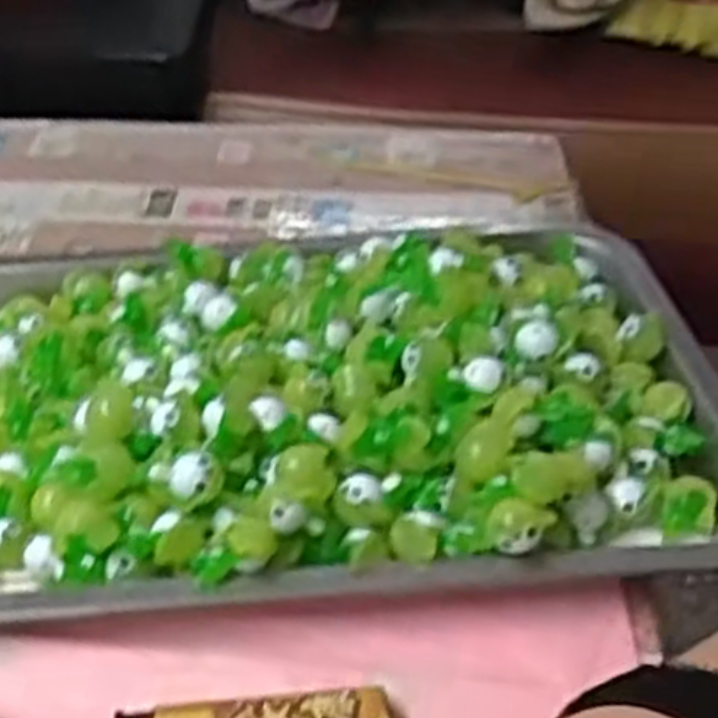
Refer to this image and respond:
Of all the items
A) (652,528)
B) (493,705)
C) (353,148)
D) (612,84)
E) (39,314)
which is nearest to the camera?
(493,705)

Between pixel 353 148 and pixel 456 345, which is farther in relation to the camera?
pixel 353 148

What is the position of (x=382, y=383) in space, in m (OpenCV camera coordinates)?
(0.008, 0.010, 0.426)

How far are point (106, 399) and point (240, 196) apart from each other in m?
0.22

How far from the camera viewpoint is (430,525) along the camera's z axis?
37.0 cm

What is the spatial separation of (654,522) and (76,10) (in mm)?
947

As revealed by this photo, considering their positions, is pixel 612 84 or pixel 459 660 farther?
pixel 612 84

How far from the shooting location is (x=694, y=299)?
3.935 ft

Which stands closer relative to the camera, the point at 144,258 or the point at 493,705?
the point at 493,705

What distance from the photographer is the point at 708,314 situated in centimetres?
121.3

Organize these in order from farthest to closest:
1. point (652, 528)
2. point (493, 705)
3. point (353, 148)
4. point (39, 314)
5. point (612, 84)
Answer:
point (612, 84) → point (353, 148) → point (39, 314) → point (652, 528) → point (493, 705)

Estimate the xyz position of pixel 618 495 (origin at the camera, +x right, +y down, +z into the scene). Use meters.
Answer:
(0.086, 0.047, 0.403)

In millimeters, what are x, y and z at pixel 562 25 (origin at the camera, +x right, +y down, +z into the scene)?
(166, -278, 1082)

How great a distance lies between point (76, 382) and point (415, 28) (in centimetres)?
78.2

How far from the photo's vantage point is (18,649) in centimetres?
34.2

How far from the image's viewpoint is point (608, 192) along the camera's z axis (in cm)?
112.2

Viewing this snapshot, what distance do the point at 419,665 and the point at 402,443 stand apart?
76mm

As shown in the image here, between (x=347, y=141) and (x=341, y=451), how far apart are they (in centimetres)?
25.7

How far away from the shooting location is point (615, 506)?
1.317 ft

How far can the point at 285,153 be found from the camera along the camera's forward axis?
2.020 feet

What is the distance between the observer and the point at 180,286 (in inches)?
19.00

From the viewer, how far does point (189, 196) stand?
57.7cm

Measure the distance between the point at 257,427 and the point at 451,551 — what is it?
0.08 m
